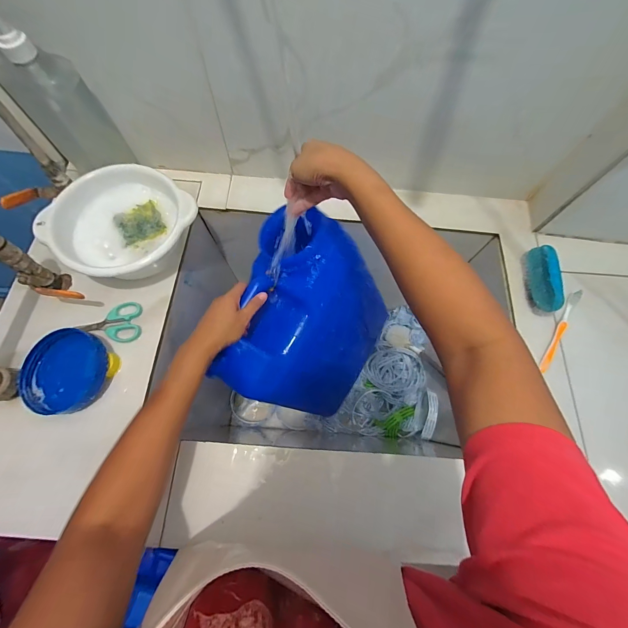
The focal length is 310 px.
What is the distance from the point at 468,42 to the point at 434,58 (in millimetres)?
40

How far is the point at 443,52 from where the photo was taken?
396 mm

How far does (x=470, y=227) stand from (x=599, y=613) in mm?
587

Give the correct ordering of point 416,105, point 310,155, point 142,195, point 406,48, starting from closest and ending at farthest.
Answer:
point 310,155, point 406,48, point 416,105, point 142,195

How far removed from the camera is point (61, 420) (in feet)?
1.673

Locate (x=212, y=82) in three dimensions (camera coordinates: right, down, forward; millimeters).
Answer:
(-149, -341, 454)

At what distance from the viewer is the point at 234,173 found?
0.609 m

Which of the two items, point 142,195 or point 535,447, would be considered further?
point 142,195

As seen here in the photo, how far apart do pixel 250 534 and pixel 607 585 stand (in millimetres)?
395

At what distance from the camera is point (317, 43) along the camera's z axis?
39.0 cm

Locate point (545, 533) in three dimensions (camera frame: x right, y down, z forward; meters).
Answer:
(0.115, 0.110, 0.154)

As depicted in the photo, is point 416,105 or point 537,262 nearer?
point 416,105

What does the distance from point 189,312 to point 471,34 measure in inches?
22.97

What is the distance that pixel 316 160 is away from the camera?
0.334 metres

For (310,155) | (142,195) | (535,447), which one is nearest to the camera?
(535,447)

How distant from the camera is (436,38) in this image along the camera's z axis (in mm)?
385

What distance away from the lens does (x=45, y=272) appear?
1.540 feet

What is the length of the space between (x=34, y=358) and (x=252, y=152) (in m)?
0.478

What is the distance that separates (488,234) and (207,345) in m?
0.554

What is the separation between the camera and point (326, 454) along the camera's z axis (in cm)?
46.1

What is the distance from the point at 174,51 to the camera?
0.419 metres

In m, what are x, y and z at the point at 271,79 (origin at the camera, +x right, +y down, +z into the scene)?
(-0.060, -0.335, 0.440)

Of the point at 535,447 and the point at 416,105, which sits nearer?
the point at 535,447
